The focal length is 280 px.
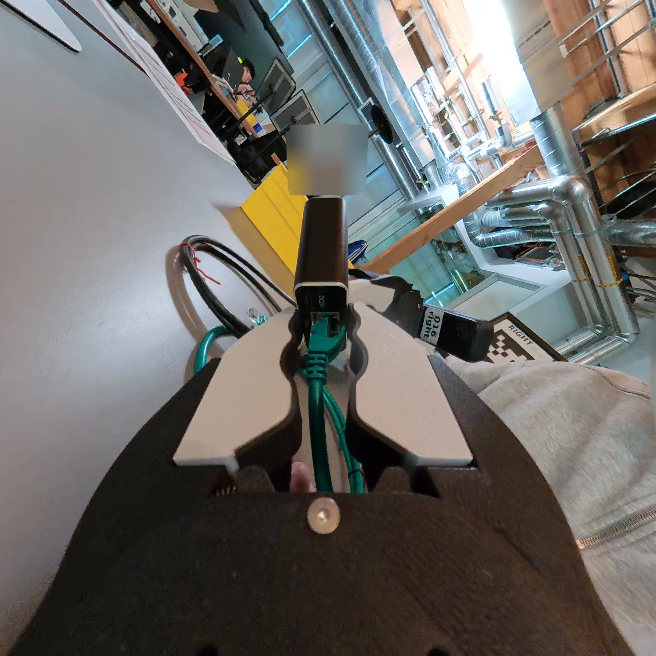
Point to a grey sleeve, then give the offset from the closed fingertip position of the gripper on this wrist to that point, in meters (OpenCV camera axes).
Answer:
(581, 451), offset (0.271, 0.141, 0.148)

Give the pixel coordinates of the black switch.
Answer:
(321, 245)

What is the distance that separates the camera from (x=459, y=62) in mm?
3286

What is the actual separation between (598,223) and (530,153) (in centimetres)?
100.4

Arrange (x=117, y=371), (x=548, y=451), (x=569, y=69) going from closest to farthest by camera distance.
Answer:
1. (x=117, y=371)
2. (x=548, y=451)
3. (x=569, y=69)

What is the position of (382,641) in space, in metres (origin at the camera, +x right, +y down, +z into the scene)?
(0.007, 0.043, 0.037)

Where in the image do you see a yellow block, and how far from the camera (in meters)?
(273, 209), 0.482 meters

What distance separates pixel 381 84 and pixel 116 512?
6.03m

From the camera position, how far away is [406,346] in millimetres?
98

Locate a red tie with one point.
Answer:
[210,278]

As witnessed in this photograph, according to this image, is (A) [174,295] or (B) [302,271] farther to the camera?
(A) [174,295]

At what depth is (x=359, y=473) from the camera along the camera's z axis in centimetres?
21.3

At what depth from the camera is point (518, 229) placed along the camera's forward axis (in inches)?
132.86

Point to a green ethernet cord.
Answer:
(319, 409)

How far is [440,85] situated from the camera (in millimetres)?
3794

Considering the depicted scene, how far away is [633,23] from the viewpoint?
79.28 inches

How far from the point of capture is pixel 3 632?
0.06 m

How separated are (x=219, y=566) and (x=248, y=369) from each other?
0.05 meters

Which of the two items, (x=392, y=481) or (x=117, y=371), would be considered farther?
(x=117, y=371)

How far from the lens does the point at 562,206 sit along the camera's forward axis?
2319 millimetres

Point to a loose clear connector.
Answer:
(255,316)

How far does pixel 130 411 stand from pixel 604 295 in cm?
343.2

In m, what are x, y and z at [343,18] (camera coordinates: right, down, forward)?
(0.236, -4.800, 4.274)
